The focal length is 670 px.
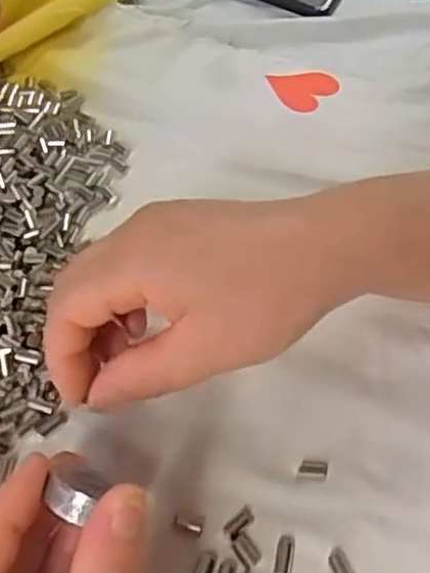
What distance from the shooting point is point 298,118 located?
15.89 inches

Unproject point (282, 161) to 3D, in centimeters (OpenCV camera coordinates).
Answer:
(3.9, -7.2, 37.6)

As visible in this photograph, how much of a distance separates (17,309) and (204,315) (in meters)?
0.112

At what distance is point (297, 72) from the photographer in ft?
1.400

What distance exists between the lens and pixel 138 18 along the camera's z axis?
17.02 inches

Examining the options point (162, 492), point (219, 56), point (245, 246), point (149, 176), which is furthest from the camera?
point (219, 56)

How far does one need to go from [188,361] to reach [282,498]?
0.074m

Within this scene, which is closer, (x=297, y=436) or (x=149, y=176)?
(x=297, y=436)

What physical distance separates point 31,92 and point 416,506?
307 mm

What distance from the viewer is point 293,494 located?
0.290 meters

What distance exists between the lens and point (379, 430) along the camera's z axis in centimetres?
30.3

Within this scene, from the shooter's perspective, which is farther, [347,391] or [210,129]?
[210,129]

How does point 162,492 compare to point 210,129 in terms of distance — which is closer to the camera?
point 162,492

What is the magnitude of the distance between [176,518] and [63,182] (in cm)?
17.9

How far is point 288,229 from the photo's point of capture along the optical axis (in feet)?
0.827

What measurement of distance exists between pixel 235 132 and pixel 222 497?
0.657 feet

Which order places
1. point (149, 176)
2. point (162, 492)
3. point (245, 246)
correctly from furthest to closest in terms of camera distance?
point (149, 176)
point (162, 492)
point (245, 246)

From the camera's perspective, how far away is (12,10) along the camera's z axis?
1.332ft

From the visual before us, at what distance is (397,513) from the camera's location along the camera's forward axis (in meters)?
0.287

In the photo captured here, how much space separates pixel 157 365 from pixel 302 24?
292mm

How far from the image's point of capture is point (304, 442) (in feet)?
0.986

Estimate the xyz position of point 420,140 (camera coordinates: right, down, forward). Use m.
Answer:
(0.124, -0.088, 0.390)

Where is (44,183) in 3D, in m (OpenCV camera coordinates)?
(-0.092, -0.057, 0.362)
